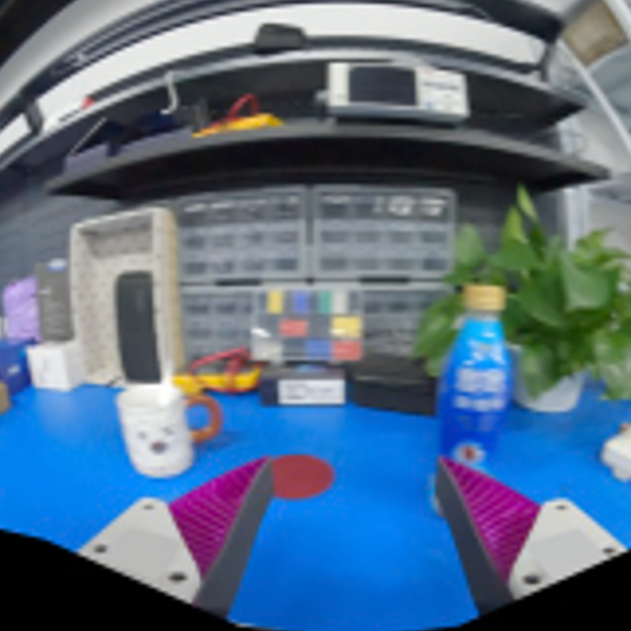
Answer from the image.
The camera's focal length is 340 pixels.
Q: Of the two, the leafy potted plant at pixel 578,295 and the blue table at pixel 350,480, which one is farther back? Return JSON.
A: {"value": "blue table"}
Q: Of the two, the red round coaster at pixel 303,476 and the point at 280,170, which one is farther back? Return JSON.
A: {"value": "point at 280,170"}
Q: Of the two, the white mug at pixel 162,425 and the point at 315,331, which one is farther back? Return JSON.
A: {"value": "point at 315,331"}
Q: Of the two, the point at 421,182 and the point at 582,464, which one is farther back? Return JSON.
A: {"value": "point at 421,182"}
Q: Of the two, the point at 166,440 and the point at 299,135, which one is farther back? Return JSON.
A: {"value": "point at 299,135"}
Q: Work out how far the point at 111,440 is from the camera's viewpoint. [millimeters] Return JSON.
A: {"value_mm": 417}
